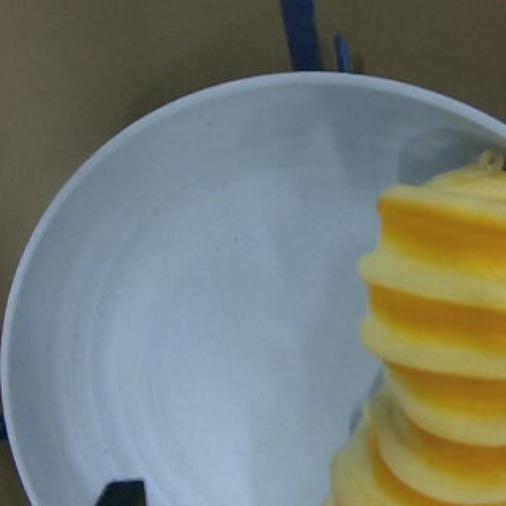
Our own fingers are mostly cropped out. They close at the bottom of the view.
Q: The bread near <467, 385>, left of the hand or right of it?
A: Right
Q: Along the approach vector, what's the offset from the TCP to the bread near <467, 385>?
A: 22 mm
